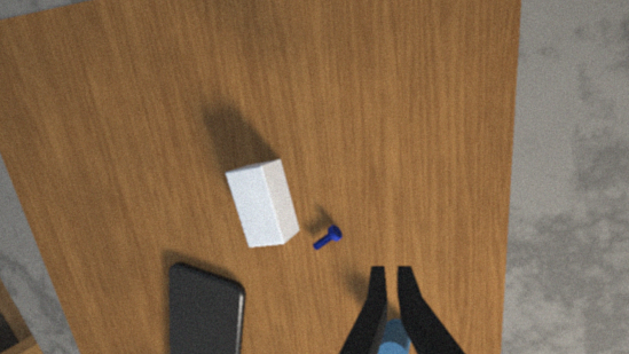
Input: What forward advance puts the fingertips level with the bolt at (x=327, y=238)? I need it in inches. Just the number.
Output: 3.1
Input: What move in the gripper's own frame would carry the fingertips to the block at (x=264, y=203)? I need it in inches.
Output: left 3.1 / up 0.2 / forward 2.9
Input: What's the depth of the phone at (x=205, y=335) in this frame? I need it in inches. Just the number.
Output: 11.6
